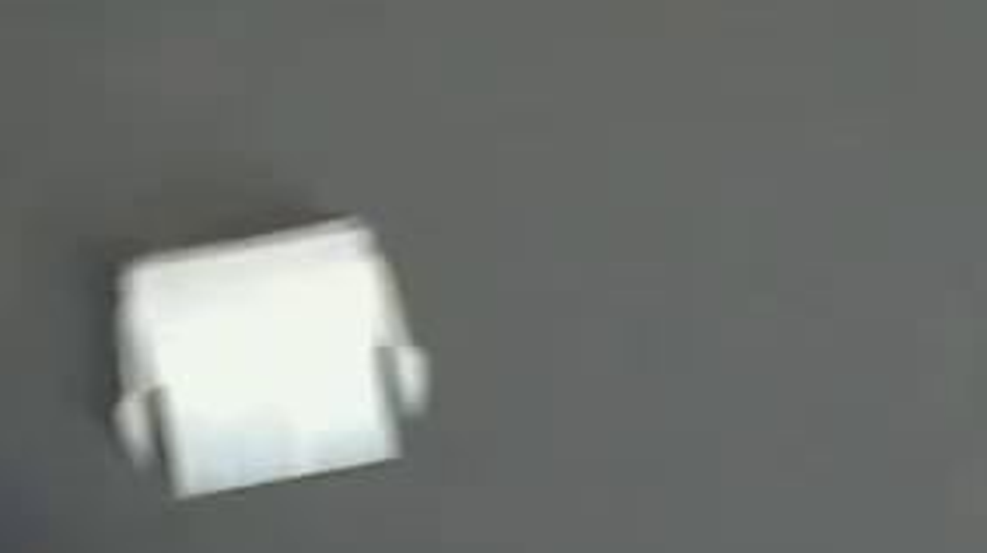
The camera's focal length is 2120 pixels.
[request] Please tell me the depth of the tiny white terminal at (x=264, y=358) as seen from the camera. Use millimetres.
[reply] 212 millimetres
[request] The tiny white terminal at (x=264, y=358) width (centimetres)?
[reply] 3.0 centimetres
